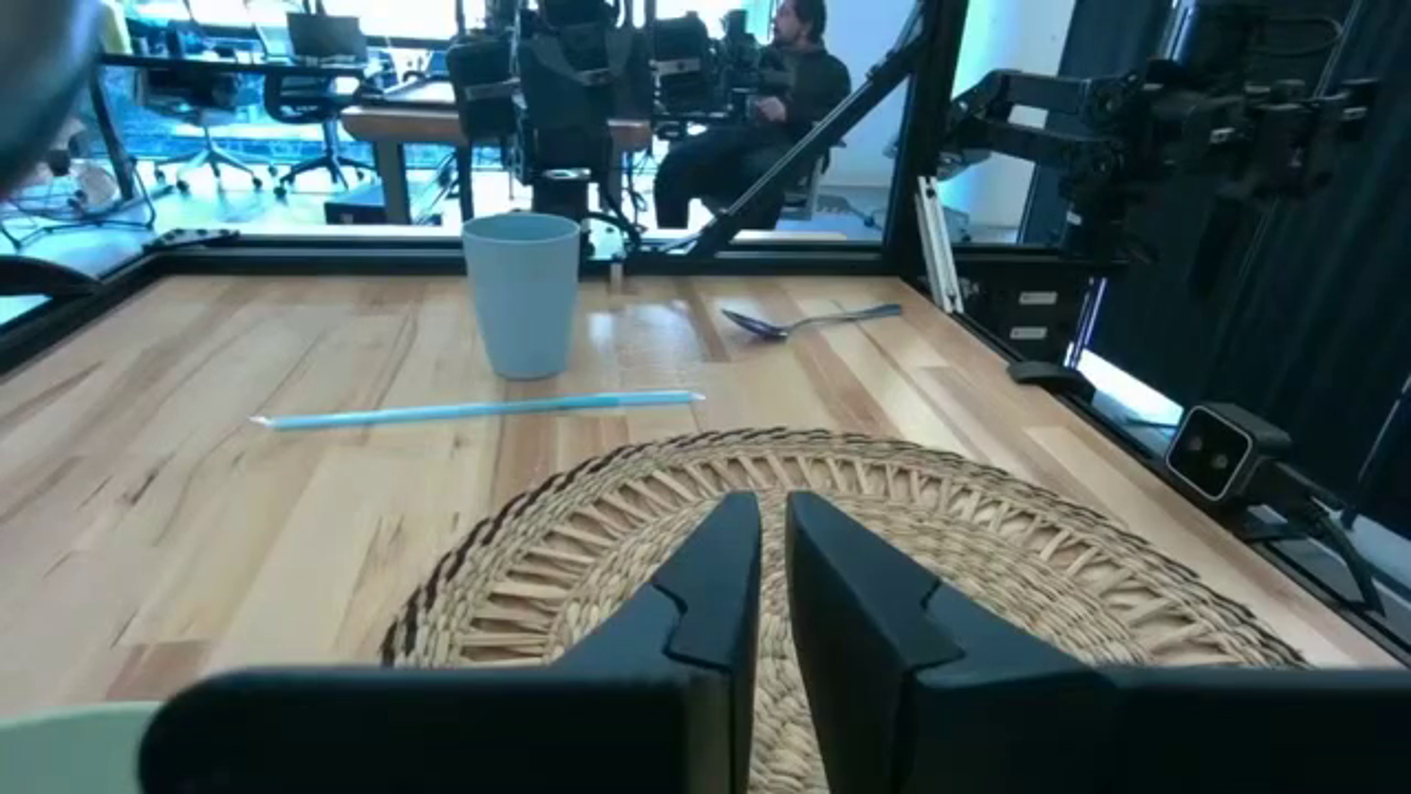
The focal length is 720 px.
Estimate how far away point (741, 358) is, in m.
0.56
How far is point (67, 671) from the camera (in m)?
0.27
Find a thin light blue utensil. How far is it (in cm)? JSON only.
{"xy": [614, 398], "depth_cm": 48.8}
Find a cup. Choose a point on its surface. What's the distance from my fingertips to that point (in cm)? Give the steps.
Where the fingertips would meet: at (776, 529), depth ≈ 11.0 cm
Cup: at (521, 243), depth ≈ 45.6 cm
Forward = object depth - fingertip depth = 45.6 - 11.0 = 34.6 cm
Right of the fingertips ≈ -13.1 cm
Down from the fingertips ≈ -12.2 cm
Total distance = √(forward² + right² + down²) = √(34.6² + (-13.1)² + (-12.2)²) = 39.0 cm
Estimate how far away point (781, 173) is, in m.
0.71
